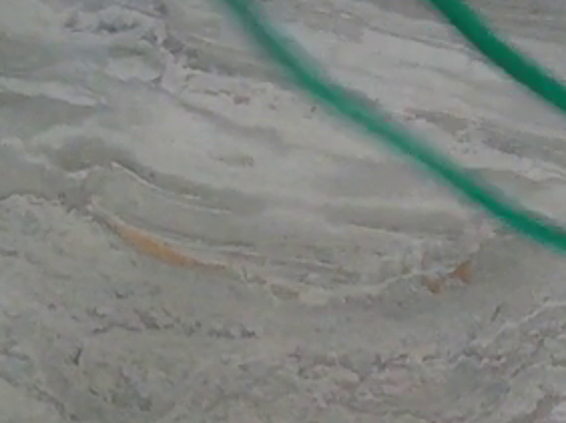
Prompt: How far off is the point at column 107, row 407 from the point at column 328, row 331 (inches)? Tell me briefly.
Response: Straight-line distance, the point at column 328, row 331 to the point at column 107, row 407: 1.8 in.

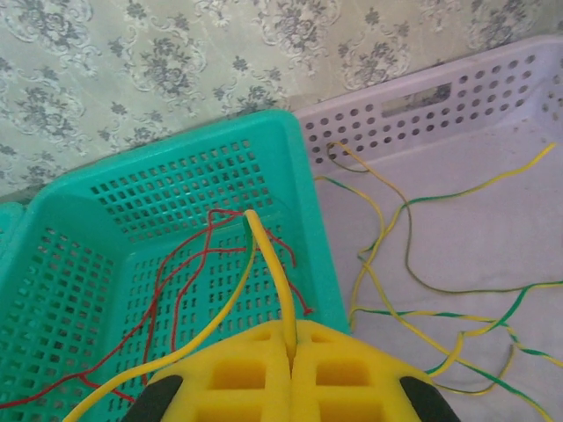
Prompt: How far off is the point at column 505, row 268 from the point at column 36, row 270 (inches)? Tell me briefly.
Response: Straight-line distance, the point at column 36, row 270 to the point at column 505, row 268: 15.0 in.

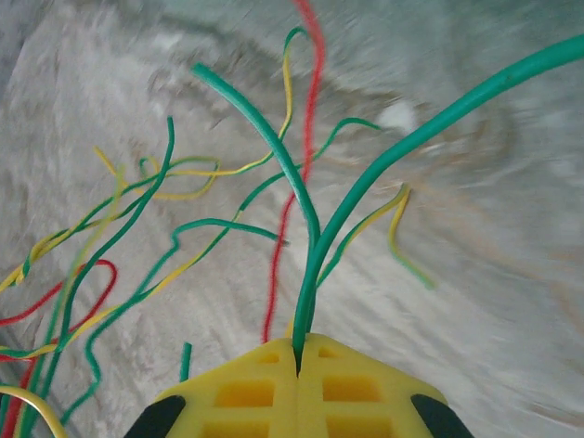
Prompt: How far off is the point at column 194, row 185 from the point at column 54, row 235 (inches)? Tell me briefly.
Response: Straight-line distance, the point at column 54, row 235 to the point at column 194, row 185: 7.2 in.

